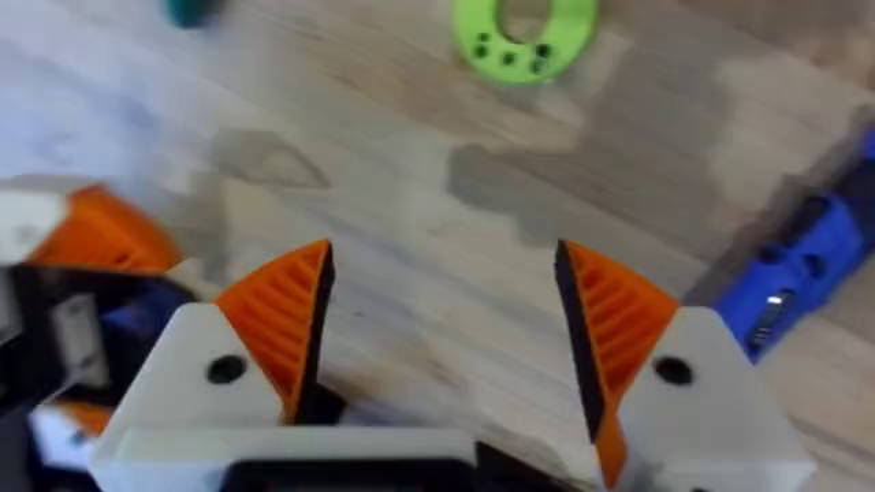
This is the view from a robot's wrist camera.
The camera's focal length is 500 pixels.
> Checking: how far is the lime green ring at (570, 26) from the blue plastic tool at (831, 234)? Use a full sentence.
The vector from the lime green ring at (570, 26) to the blue plastic tool at (831, 234) has a length of 20.2 centimetres.
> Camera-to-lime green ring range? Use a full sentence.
Along the camera's viewing axis, the lime green ring is 30.6 centimetres out.
